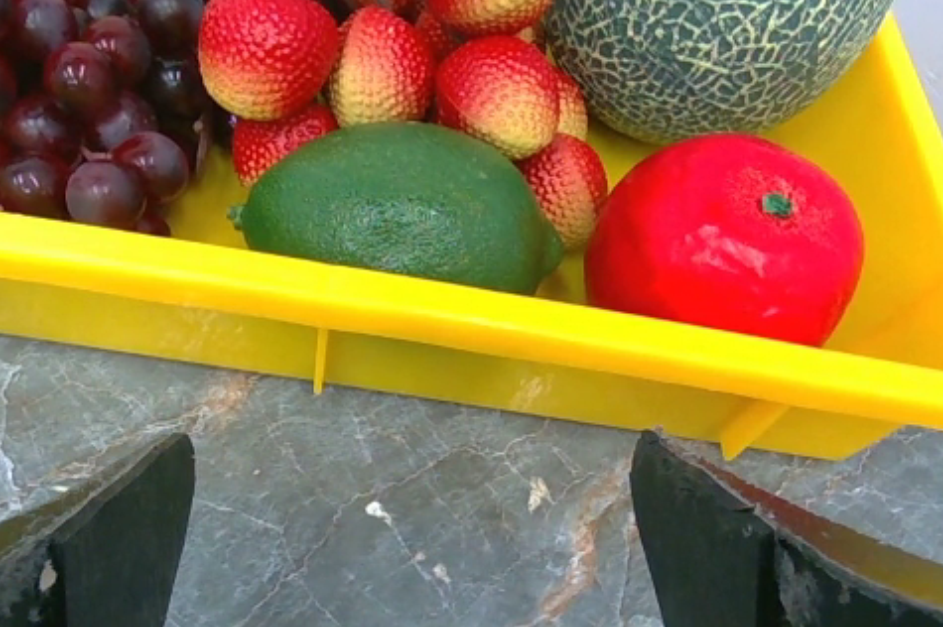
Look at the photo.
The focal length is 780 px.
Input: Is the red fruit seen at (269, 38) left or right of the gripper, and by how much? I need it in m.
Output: 0.038 m to the left
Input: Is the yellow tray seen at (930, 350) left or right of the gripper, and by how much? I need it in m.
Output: 0.150 m to the right
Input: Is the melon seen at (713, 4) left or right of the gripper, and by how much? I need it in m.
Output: 0.092 m to the right
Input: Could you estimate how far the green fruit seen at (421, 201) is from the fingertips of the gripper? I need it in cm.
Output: 7.8 cm
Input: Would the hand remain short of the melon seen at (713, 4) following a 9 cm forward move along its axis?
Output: Yes
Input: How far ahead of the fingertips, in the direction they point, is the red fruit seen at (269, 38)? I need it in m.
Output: 0.122 m
